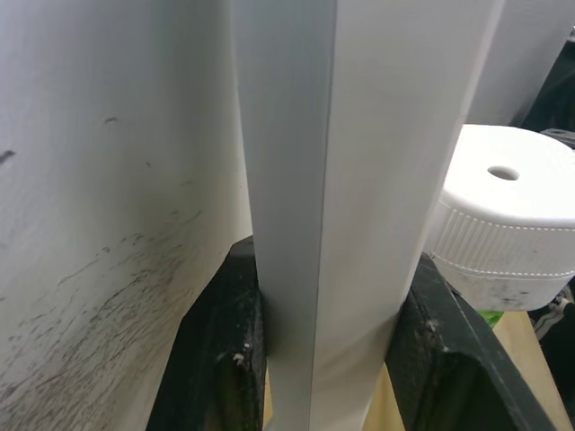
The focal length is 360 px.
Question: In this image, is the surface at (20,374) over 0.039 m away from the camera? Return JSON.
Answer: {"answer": true}

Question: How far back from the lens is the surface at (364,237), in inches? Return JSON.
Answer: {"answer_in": 2.3}

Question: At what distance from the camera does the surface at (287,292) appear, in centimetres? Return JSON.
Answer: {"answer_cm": 6.5}

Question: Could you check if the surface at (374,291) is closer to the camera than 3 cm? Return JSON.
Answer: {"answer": false}

